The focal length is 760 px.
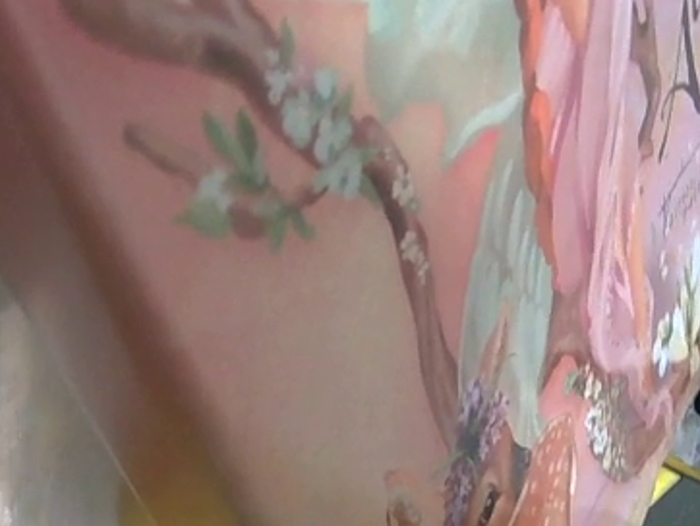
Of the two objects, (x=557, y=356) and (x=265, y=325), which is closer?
(x=265, y=325)

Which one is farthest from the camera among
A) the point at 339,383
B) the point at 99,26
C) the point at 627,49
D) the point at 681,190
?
the point at 681,190

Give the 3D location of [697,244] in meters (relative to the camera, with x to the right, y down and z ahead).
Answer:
(0.070, -0.003, 0.162)

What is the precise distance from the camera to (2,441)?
120 mm

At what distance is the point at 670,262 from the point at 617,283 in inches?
1.18

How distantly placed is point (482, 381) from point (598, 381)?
0.132ft

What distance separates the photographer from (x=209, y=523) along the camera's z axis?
0.207 feet

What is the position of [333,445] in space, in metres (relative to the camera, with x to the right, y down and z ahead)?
(-0.002, 0.016, 0.067)

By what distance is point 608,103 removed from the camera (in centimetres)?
11.1

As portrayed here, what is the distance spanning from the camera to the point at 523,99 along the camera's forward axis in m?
0.088

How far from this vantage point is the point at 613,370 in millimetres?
124

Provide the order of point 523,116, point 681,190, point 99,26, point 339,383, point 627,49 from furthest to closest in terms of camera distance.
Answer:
point 681,190 > point 627,49 > point 523,116 > point 339,383 > point 99,26

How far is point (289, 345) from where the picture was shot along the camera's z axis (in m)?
0.061

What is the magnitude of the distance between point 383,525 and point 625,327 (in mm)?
70

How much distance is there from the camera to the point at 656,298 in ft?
0.465

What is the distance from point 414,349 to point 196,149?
0.105ft

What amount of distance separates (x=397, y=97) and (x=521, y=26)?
0.025m

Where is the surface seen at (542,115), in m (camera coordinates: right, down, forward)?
(0.022, -0.017, 0.092)

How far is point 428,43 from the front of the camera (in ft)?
0.230

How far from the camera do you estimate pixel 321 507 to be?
0.066 m

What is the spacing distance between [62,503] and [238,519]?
0.082 metres

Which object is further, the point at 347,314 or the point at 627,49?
the point at 627,49
